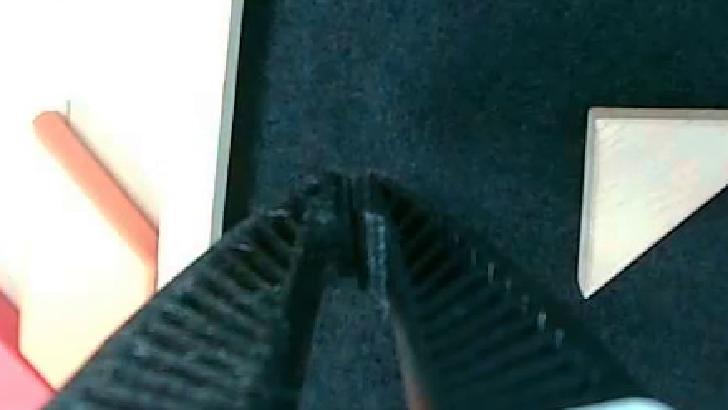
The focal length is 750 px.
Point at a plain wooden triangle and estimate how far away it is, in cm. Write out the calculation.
Location: (659, 183)
Opposite edges: (612, 108), (695, 211)
Apparent size = √((695 - 612)² + (211 - 108)²) = 132 px
Real size ≈ 2.3 cm
Depth = focal length · real size / apparent size = 750 · 2.3 / 132 = 13.1 cm
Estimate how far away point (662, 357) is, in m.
0.152
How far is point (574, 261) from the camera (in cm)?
14.7
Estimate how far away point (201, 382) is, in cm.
8.6
